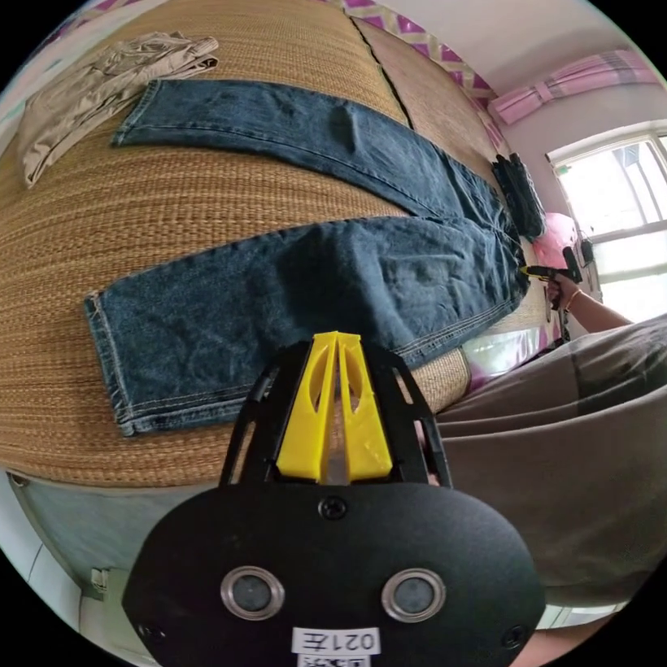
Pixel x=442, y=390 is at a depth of three hundred thirty-one millimetres.
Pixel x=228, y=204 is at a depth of two hundred sixteen millimetres.
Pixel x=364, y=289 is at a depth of two hundred sixty-five millimetres.
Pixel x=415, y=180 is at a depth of three hundred seventy-one millimetres.
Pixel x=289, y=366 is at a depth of ninety-nine millimetres.
